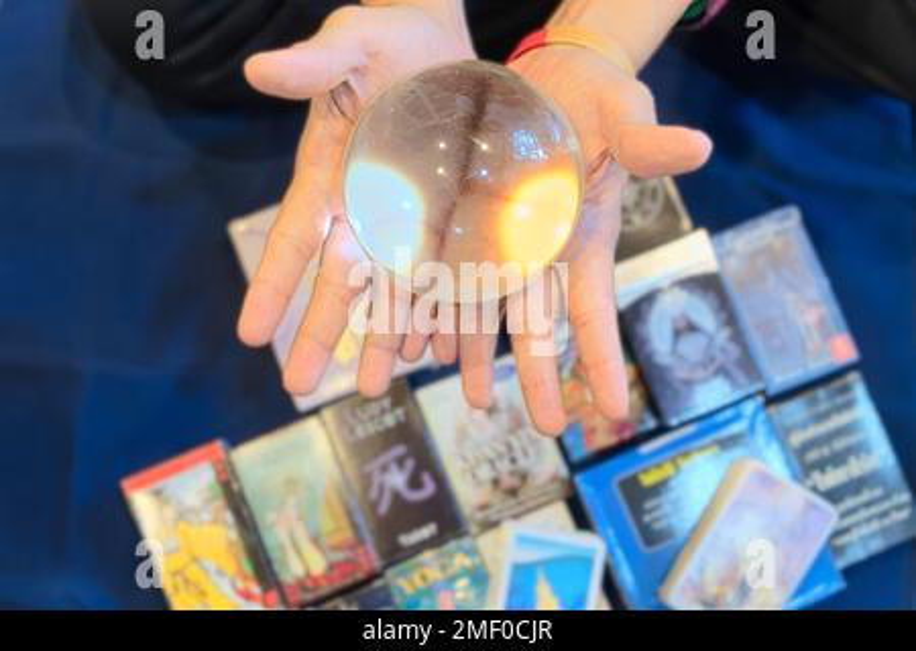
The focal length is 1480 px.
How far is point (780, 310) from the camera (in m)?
0.94
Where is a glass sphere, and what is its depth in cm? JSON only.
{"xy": [463, 180], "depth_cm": 63.9}
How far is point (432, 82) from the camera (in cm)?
65.2
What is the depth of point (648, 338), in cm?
92.6
